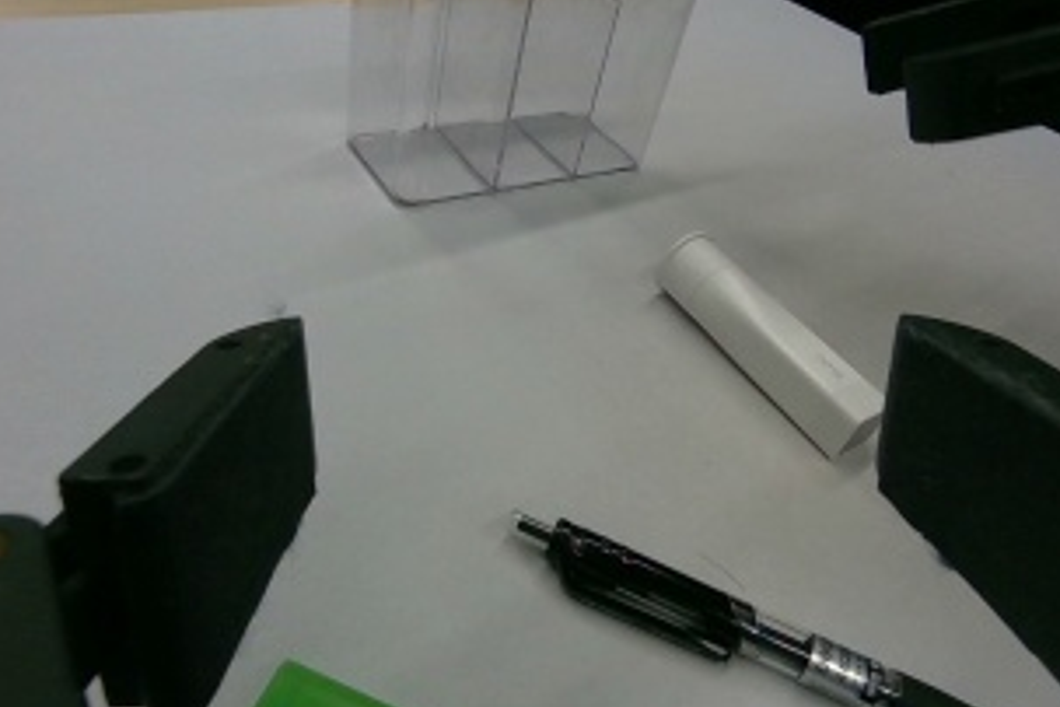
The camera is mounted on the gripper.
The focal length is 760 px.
Prompt: The length of the white glue stick near (x=823, y=397) is what?
Response: About 9.0 cm

Prompt: how wide would u say the white glue stick near (x=823, y=397) is
Response: About 2.3 cm

Prompt: distance from camera to the black pen near (x=634, y=589)?
Response: About 18.0 cm

